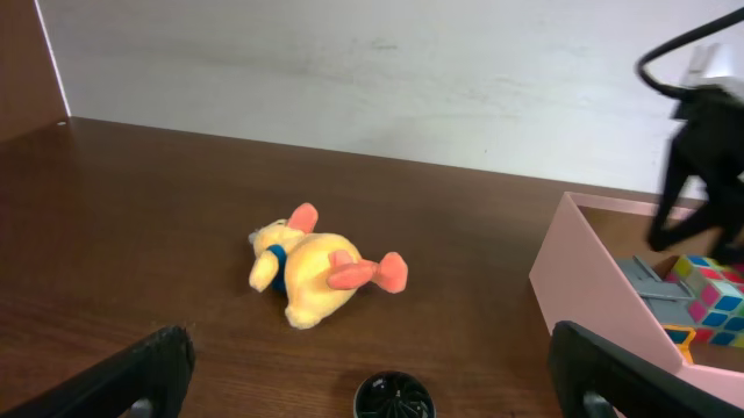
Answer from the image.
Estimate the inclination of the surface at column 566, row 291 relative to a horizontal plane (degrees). 90°.
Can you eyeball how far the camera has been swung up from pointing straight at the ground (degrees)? 59°.
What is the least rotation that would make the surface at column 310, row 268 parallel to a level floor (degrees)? 49°.
